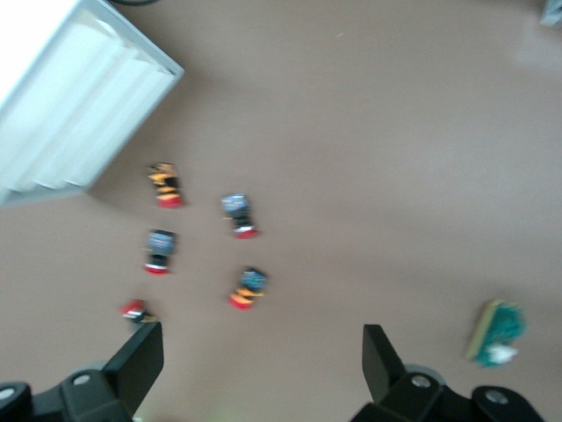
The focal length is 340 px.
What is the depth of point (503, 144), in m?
0.598
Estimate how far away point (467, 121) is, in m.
0.592
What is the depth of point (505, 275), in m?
0.638
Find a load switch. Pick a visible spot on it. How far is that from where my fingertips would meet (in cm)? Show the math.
Where the fingertips would meet: pixel (262, 343), depth ≈ 16.4 cm
Load switch: pixel (500, 331), depth ≈ 61.4 cm
Ahead = object depth - fingertip depth = 61.4 - 16.4 = 45.0 cm
Right of the fingertips ≈ 40.4 cm
Down from the fingertips ≈ 14.9 cm
Straight-line distance = √(ahead² + right² + down²) = √(45.0² + 40.4² + 14.9²) = 62.3 cm
